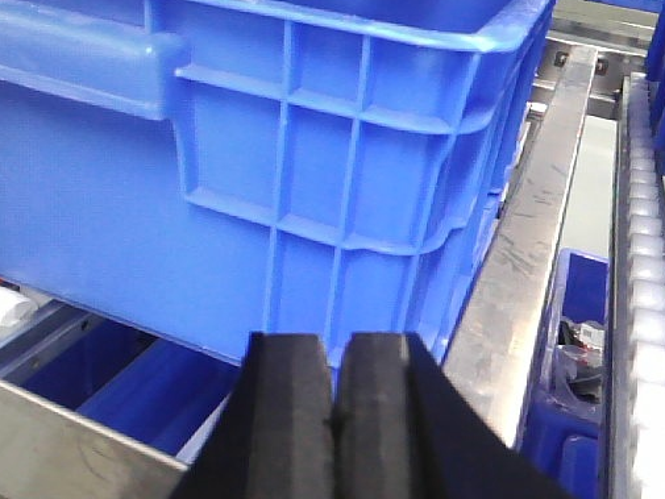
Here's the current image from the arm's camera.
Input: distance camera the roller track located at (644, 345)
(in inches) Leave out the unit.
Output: 15.0
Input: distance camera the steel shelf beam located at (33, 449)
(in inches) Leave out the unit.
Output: 10.4
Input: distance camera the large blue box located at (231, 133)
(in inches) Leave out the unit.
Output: 9.0
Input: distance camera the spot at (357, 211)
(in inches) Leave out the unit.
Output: 8.7
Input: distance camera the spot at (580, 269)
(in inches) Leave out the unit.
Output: 49.2
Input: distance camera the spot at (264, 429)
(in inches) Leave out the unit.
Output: 3.4
